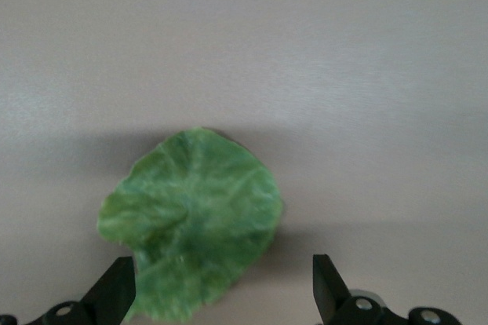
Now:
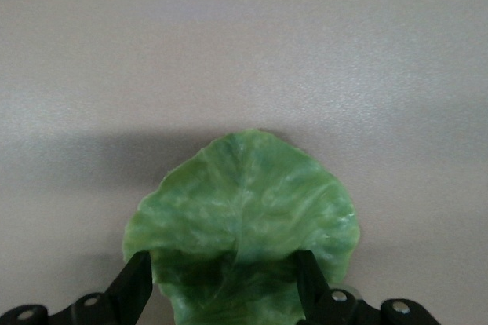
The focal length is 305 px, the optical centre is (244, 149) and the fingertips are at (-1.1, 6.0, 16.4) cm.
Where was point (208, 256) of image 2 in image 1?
[165, 223]
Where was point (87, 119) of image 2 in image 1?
[68, 115]
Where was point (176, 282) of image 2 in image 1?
[139, 241]
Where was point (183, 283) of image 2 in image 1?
[144, 242]
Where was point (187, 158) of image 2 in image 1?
[149, 150]
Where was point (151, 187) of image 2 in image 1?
[122, 172]
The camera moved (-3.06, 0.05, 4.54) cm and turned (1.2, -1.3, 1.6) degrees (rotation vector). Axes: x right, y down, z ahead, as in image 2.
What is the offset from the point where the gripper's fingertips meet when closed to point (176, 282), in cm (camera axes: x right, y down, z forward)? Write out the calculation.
Match in image 1: (139, 241)
Lens distortion: small
Corrected for the turn = (139, 241) rotated by (-1.2, 1.3, -1.6) degrees = (149, 250)
Shift in y = 250 - 282 = -32 px
Pixels from centre = 250 - 149 = 101 px
Depth = (focal length × move down - pixels from centre × move ahead) / shift = (305 × 0.05 - 101 × 4.54) / (-32) = (15.25 - 458.54) / (-32) = -443.29 / (-32) = 13.9 cm
Right of the camera = (x - centre x) × depth / focal length = (176 - 244) × 13.9 / 305 = -3.1 cm
Down from the camera = (y - centre y) × depth / focal length = (282 - 149) × 13.9 / 305 = 6.1 cm
From the fingertips = (right, down, depth) - fingertips = (-3.1, 6.1, 13.9) - (-1.1, 6.0, 16.4) = (-2.0, 0.1, -2.5) cm
Between the fingers? maybe
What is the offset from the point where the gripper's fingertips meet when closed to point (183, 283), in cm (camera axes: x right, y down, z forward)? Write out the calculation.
Match in image 1: (144, 242)
Lens distortion: small
Corrected for the turn = (144, 242) rotated by (-1.2, 1.3, -1.6) degrees = (154, 251)
Shift in y = 251 - 283 = -32 px
Pixels from centre = 251 - 149 = 102 px
Depth = (focal length × move down - pixels from centre × move ahead) / shift = (305 × 0.05 - 102 × 4.54) / (-32) = (15.25 - 463.08) / (-32) = -447.83 / (-32) = 14.0 cm
Right of the camera = (x - centre x) × depth / focal length = (183 - 244) × 14.0 / 305 = -2.8 cm
Down from the camera = (y - centre y) × depth / focal length = (283 - 149) × 14.0 / 305 = 6.2 cm
From the fingertips = (right, down, depth) - fingertips = (-2.8, 6.2, 14.0) - (-1.1, 6.0, 16.4) = (-1.7, 0.2, -2.4) cm
Between the fingers? yes
